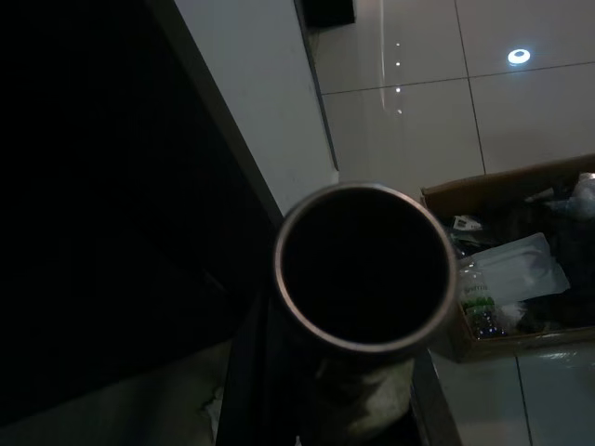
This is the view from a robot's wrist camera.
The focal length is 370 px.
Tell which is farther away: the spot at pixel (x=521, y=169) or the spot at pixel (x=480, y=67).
Probably the spot at pixel (x=480, y=67).

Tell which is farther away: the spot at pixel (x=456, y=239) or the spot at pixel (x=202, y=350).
Probably the spot at pixel (x=202, y=350).

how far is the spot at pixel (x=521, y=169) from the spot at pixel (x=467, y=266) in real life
Around 21.2 cm.

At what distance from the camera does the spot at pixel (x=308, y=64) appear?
About 69.5 cm.

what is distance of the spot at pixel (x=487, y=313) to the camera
Roughly 64.7 cm from the viewpoint.

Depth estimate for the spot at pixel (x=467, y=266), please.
I'd say 72.1 cm.

